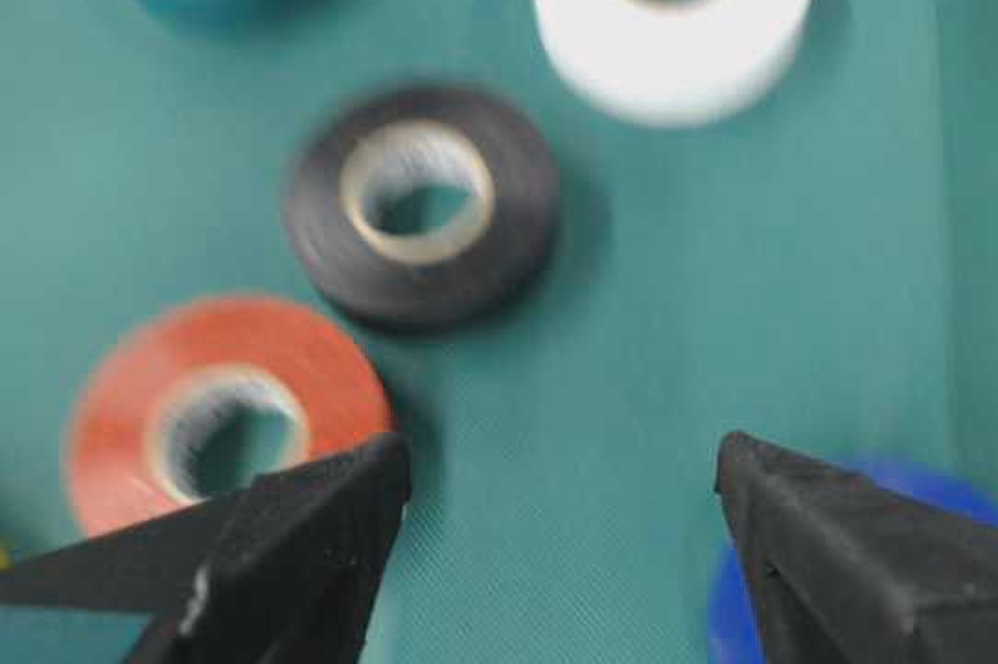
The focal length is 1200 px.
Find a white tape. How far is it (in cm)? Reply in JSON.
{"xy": [665, 61], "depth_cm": 31.3}
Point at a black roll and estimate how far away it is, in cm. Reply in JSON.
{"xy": [402, 140], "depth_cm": 31.0}
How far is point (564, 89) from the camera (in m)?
0.33
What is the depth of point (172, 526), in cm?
10.9
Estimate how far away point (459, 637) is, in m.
0.28
